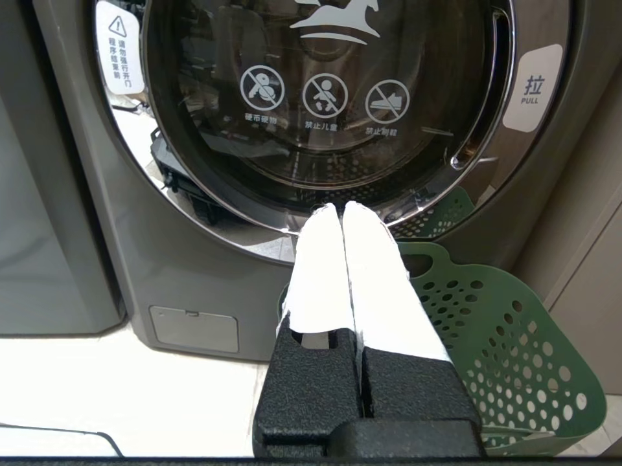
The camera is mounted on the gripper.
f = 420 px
Query: How distant is the spot at (96,388) from the basket at (505,349)?
(A) 48.8 centimeters (B) 72.5 centimeters (C) 107.7 centimeters
Result: (B) 72.5 centimeters
Query: Determine whether the spot at (96,388) is located at a distance greater than 40 centimeters from the camera.
(A) No (B) Yes
Result: (B) Yes
Query: Distance of the spot at (464,57) from the lens?
(A) 97.6 centimeters (B) 47.6 centimeters
Result: (B) 47.6 centimeters
Query: I'm wondering how far the spot at (203,388) is from the spot at (464,57).
(A) 69.6 centimeters (B) 106.7 centimeters
Result: (A) 69.6 centimeters
Query: Can you tell if the basket at (505,349) is more than 130 centimeters away from the camera?
(A) No (B) Yes
Result: (A) No
Query: Which is closer: the spot at (440,261), the spot at (203,388)?
(A) the spot at (440,261) (B) the spot at (203,388)
Result: (A) the spot at (440,261)
Query: depth of the spot at (169,159)
(A) 30.3 centimeters (B) 16.8 centimeters (C) 54.7 centimeters
Result: (C) 54.7 centimeters
Query: Looking at this photo, what's the depth of the spot at (218,256)?
(A) 65.2 centimeters (B) 23.8 centimeters (C) 39.4 centimeters
Result: (A) 65.2 centimeters
